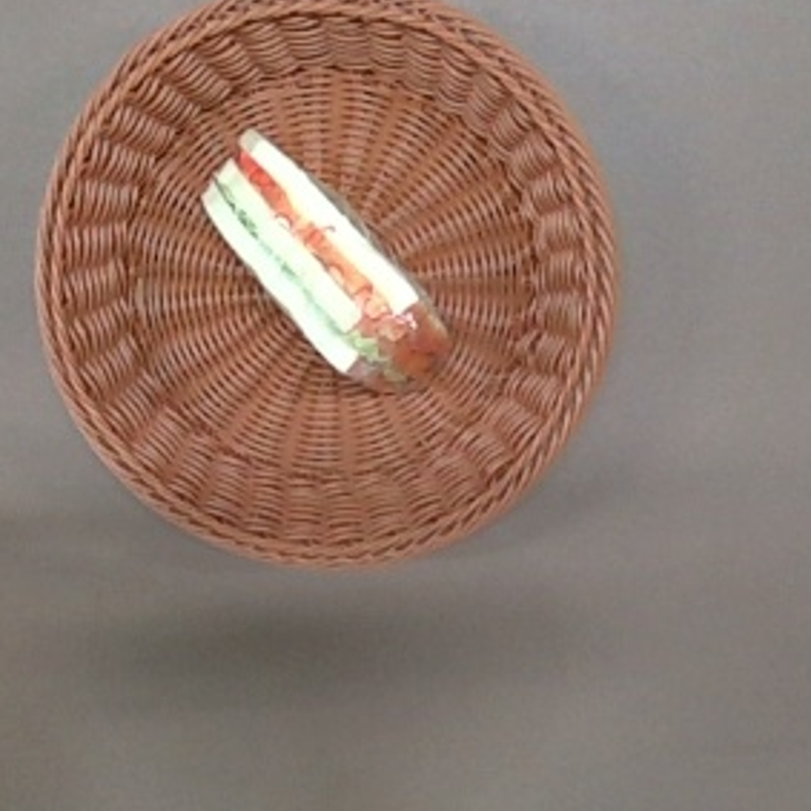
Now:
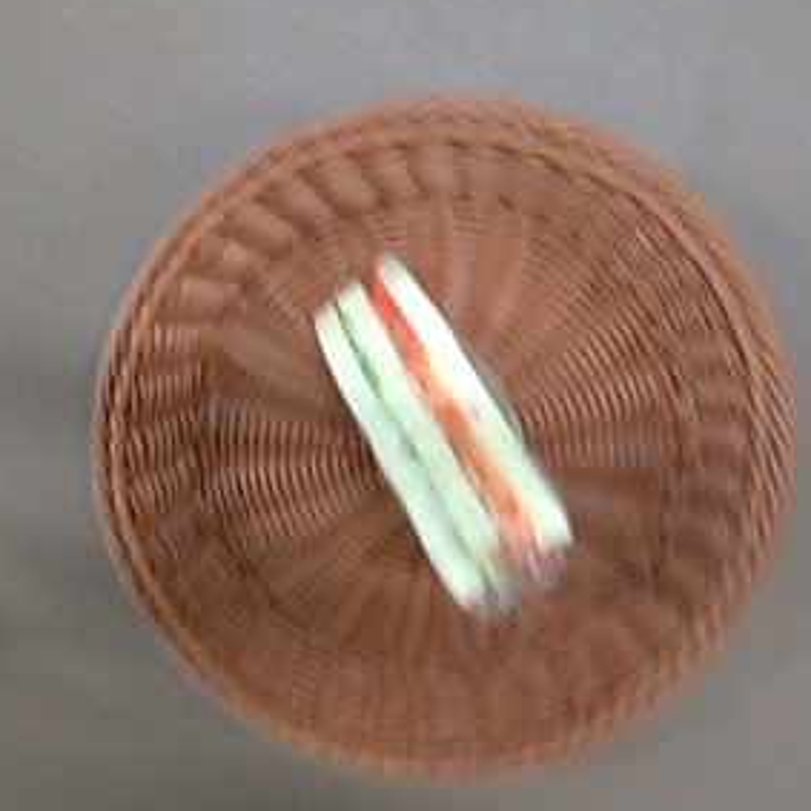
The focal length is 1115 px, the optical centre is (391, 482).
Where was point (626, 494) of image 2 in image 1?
[495, 295]
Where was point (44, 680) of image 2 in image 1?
[54, 562]
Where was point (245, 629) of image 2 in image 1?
[203, 472]
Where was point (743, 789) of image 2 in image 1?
[665, 536]
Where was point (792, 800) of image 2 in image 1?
[710, 538]
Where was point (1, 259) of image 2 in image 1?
out of view
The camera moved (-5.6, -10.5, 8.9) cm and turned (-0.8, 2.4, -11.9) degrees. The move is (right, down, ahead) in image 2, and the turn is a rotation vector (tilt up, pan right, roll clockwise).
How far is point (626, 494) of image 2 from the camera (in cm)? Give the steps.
Same point in image 1: (495, 295)
Lens distortion: small
Corrected for the turn = (495, 295) rotated by (0.8, -2.4, 11.9) degrees = (486, 300)
Disparity in y = 300 - 494 = -194 px
Pixels from centre = 300 - 482 = -182 px
Depth = (focal length * move down - pixels from centre * move ahead) / disparity = (1115 * (-10.5) - (-182) * 8.9) / (-194) = (-11707.5 - (-1619.8)) / (-194) = -10087.7 / (-194) = 52.0 cm
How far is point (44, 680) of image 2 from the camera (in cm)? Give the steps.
Same point in image 1: (54, 562)
Lens distortion: small
Corrected for the turn = (54, 562) rotated by (0.8, -2.4, 11.9) degrees = (-5, 470)
Disparity in y = 470 - 680 = -210 px
Pixels from centre = 470 - 482 = -12 px
Depth = (focal length * move down - pixels from centre * move ahead) / disparity = (1115 * (-10.5) - (-12) * 8.9) / (-210) = (-11707.5 - (-106.8)) / (-210) = -11600.7 / (-210) = 55.2 cm
